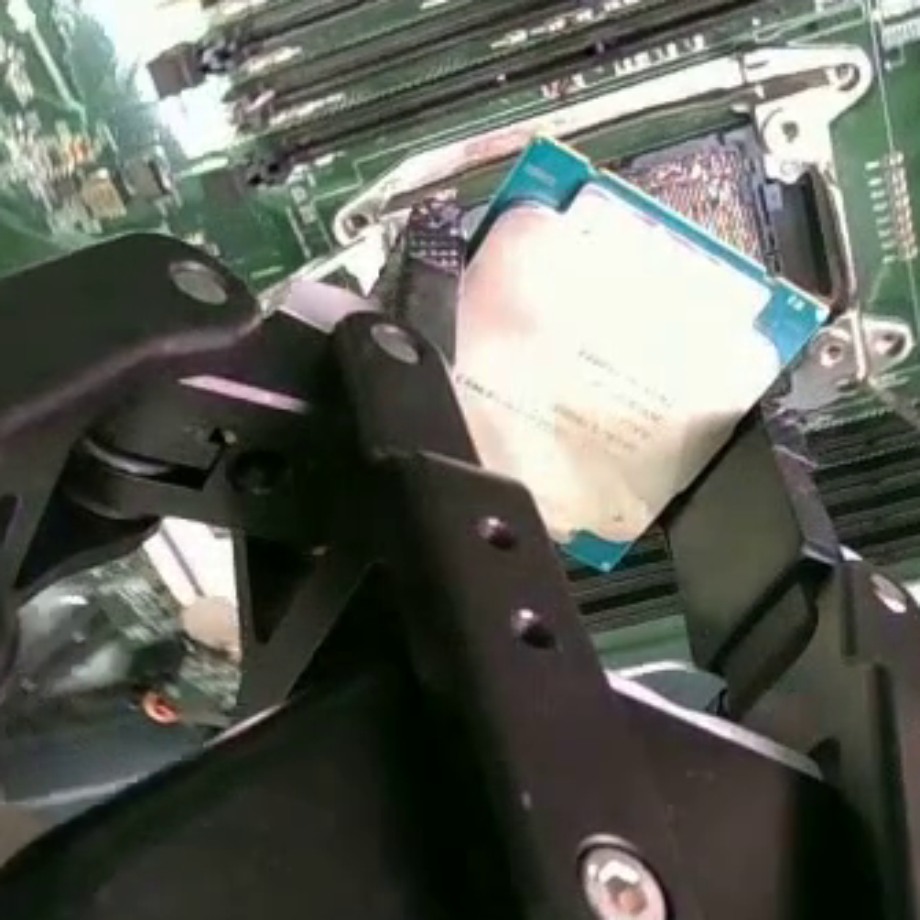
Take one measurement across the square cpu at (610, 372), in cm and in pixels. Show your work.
Physical size: about 4.2 cm
Edge pixels: (463, 277), (723, 445)
Size in pixels = sqrt((723 - 463)^2 + (445 - 277)^2) = 310 px
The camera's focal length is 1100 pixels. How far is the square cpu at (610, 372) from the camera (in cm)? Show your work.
Depth = focal length * physical size / size in pixels = 1100 * 4.2 / 310 = 14.9 cm
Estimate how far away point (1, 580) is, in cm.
6.6
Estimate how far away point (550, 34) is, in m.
0.191
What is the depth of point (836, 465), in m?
0.236
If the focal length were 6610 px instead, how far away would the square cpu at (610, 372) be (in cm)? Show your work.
Depth = focal length * physical size / size in pixels = 6610 * 4.2 / 310 = 89.6 cm
